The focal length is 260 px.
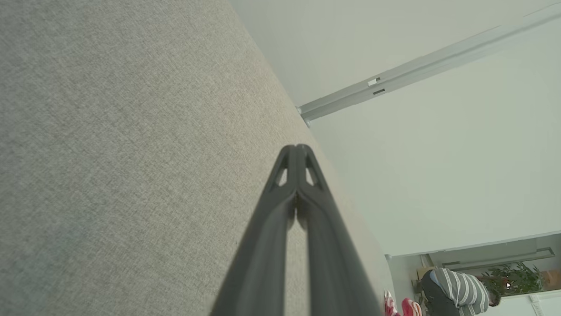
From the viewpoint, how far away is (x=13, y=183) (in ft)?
0.378

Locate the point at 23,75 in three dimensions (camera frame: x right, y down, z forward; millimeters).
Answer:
(-133, -43, 126)

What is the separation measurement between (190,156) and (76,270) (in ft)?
0.331

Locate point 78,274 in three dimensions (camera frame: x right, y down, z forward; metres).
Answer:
(-0.100, 0.058, 0.130)

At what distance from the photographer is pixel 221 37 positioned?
0.990 feet

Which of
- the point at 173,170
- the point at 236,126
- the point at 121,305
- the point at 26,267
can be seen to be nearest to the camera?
the point at 26,267

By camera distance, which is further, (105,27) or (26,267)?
(105,27)

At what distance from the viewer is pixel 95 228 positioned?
14.0 cm

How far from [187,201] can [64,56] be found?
0.391 ft

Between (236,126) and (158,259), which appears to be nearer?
(158,259)

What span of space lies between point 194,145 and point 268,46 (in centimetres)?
53.3

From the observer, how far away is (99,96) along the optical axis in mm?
157

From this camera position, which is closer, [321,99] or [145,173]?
[145,173]

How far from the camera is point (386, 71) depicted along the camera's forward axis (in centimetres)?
66.5

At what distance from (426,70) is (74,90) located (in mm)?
739

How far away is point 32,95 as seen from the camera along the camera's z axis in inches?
5.04

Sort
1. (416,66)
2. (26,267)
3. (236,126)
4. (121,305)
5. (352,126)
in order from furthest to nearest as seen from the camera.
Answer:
(352,126) → (416,66) → (236,126) → (121,305) → (26,267)

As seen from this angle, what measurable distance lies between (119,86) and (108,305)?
0.132 metres

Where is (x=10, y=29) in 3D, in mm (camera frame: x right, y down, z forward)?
(-142, -67, 125)

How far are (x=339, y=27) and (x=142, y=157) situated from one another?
0.579 m

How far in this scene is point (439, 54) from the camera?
2.021ft

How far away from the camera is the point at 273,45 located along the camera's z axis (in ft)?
2.154

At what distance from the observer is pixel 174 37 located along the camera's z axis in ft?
0.752
